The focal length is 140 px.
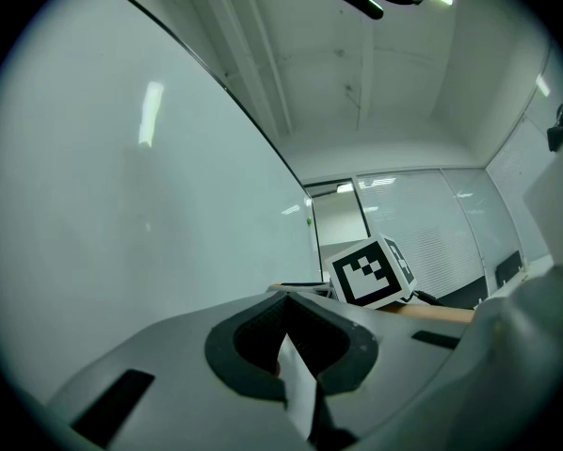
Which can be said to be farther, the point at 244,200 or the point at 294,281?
the point at 294,281

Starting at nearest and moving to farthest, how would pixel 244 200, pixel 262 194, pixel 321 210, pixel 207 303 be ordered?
1. pixel 207 303
2. pixel 244 200
3. pixel 262 194
4. pixel 321 210

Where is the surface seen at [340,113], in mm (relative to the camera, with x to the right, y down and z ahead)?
(882, -1698, 1711)

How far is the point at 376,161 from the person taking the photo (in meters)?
1.397

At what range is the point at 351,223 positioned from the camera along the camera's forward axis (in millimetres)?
2942

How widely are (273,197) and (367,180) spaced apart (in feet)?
4.677

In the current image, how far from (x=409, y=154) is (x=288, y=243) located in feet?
6.802

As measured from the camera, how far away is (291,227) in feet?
1.253

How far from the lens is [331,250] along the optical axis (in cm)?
324.3

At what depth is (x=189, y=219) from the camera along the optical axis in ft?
0.454

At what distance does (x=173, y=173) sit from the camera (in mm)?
128

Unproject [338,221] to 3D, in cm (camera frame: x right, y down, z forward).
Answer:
(127.4, -8.2, 303.8)

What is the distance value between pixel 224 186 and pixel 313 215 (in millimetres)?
495

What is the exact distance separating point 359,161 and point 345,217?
1.750m

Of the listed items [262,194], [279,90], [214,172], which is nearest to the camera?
[214,172]

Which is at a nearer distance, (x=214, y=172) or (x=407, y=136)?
(x=214, y=172)

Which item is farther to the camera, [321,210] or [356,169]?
[321,210]

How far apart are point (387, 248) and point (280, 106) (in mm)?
2245

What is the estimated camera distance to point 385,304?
88 mm

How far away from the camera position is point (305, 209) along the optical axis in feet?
1.785

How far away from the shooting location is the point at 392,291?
0.089m

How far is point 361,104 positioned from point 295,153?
112.9cm

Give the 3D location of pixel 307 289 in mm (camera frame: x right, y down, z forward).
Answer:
(32, 79, 165)
